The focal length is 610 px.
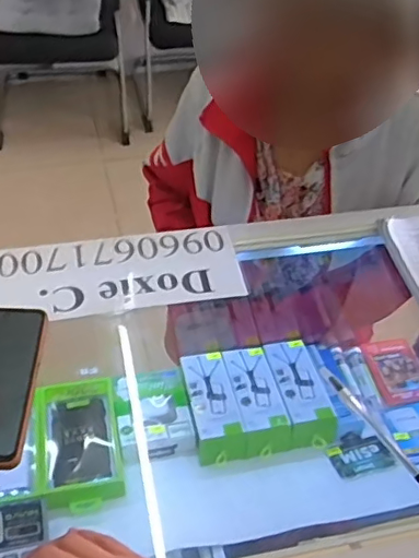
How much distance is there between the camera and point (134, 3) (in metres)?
2.593

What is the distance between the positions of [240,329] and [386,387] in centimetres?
23.5

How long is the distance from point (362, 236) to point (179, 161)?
30.5 cm

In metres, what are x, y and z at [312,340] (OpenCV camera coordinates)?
(0.154, 0.092, 0.916)

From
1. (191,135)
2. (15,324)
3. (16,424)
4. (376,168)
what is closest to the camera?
(16,424)

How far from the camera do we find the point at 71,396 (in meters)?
0.843

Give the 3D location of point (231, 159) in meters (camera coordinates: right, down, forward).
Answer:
(0.028, -0.151, 0.800)

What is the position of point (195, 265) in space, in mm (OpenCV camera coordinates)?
(-15, -14, 668)

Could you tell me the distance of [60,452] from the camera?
77.8cm

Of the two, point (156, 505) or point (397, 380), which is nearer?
point (156, 505)

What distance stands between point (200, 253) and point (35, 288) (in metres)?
0.179

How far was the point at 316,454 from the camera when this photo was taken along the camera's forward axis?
791 millimetres

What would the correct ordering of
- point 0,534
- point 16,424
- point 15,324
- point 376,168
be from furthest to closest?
point 376,168, point 0,534, point 15,324, point 16,424

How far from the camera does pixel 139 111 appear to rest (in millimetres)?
2688

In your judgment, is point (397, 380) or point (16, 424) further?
point (397, 380)

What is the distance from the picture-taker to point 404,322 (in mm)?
955

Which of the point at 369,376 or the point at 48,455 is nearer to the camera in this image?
the point at 48,455

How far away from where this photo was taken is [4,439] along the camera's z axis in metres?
0.512

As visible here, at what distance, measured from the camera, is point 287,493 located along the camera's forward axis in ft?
2.568

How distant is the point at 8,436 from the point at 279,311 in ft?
1.676

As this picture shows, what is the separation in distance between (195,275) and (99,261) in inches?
4.12

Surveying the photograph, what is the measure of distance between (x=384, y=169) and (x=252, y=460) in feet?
1.325

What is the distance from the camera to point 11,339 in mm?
578
